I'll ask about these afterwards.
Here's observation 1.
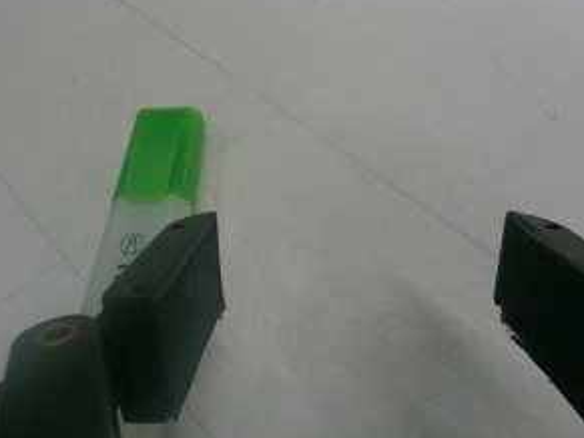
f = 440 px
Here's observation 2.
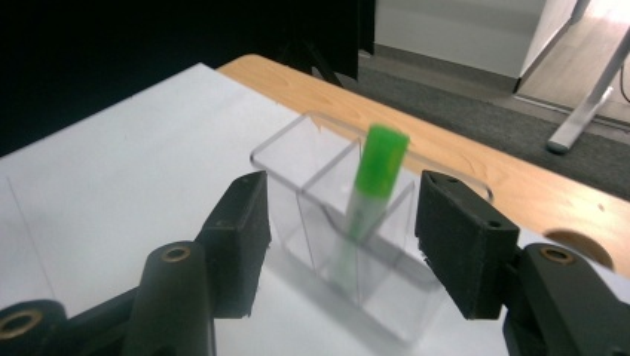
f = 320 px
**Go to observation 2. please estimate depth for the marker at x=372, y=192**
I'd estimate 0.195m.

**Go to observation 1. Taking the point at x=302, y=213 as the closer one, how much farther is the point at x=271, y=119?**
Roughly 0.025m farther from the camera.

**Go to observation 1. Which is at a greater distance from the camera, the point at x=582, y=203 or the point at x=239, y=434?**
The point at x=582, y=203 is the more distant one.

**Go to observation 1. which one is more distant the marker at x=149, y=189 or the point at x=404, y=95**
The point at x=404, y=95 is farther.

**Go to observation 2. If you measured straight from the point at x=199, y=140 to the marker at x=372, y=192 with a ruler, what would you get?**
They're about 0.265m apart.

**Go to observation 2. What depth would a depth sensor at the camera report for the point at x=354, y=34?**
That's 1.402m.

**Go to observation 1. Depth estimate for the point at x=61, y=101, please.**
Roughly 0.183m from the viewpoint.

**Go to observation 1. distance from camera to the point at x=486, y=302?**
0.127m from the camera.

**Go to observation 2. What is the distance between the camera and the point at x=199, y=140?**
It's about 0.389m away.

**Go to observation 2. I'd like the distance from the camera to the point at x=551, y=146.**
It's roughly 1.188m from the lens.

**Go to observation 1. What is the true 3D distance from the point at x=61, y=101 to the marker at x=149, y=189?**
They're about 0.077m apart.

